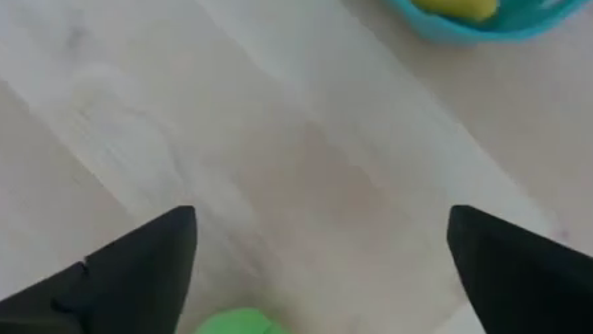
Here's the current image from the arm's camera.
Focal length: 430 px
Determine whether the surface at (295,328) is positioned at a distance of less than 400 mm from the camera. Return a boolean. true
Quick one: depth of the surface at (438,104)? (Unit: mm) 190
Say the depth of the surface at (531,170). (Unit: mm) 191
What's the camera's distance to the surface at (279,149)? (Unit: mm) 196
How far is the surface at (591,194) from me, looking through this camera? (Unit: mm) 191
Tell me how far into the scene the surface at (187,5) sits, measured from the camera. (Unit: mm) 191
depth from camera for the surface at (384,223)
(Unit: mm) 197
